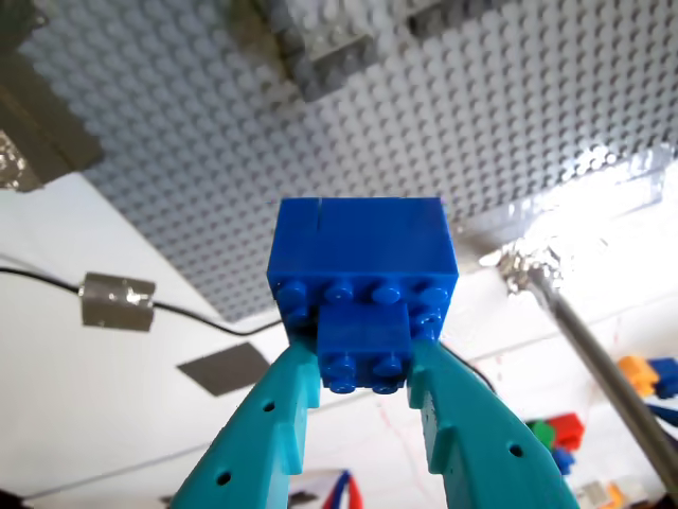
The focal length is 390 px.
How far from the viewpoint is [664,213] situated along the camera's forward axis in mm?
233

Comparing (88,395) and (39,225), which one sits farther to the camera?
(88,395)

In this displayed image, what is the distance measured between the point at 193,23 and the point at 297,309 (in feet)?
0.333

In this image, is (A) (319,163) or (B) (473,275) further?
(B) (473,275)

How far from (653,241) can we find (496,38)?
0.184m

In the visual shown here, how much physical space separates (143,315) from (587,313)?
0.306 m

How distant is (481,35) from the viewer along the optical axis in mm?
148

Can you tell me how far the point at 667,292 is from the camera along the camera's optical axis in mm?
295

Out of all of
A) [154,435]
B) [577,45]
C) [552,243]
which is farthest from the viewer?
[154,435]

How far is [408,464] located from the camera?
478 millimetres

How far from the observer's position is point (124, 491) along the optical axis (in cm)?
38.4

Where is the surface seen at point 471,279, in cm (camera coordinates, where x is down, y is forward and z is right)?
(0.0, 24.9, 9.0)

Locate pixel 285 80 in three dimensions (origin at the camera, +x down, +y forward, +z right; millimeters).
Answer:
(-74, 149, -16)

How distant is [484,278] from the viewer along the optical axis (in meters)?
0.250

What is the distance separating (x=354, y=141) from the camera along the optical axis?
0.550 feet

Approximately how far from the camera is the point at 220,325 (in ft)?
0.829

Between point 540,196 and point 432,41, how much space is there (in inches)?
4.04

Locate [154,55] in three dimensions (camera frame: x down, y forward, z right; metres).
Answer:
(-0.078, 0.141, -0.061)

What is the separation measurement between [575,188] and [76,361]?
30.9cm

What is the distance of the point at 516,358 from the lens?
0.330m

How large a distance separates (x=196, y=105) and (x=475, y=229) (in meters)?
0.149

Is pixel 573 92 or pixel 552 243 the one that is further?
pixel 552 243

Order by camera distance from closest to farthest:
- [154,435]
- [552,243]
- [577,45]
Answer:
[577,45] < [552,243] < [154,435]
